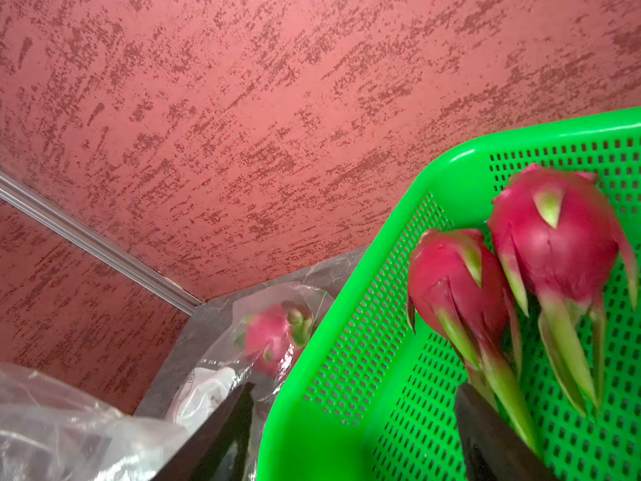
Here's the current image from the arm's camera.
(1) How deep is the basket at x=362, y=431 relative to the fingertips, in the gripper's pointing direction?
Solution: 10.7cm
